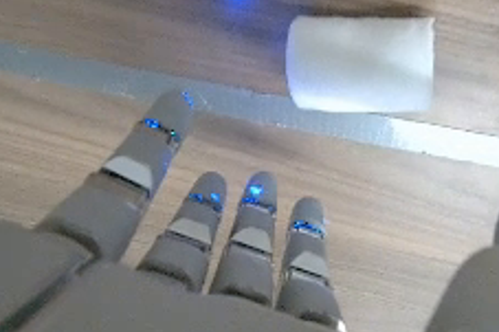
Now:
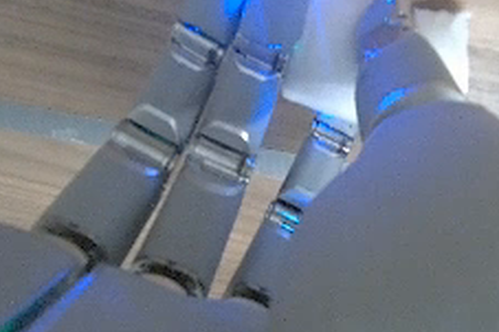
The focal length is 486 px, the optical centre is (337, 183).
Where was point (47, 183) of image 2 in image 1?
[92, 142]
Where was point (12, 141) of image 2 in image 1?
[64, 96]
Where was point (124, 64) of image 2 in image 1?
[181, 14]
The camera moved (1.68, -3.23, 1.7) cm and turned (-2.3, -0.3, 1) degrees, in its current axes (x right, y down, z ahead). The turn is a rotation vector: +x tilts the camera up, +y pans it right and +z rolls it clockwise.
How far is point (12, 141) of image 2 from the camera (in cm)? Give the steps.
Same point in image 1: (64, 96)
Lens distortion: small, but non-square pixels can throw off triangulation
Depth ≈ 24.7 cm
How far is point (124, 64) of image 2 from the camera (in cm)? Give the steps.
Same point in image 1: (181, 14)
Lens distortion: small, but non-square pixels can throw off triangulation
Depth ≈ 19.5 cm
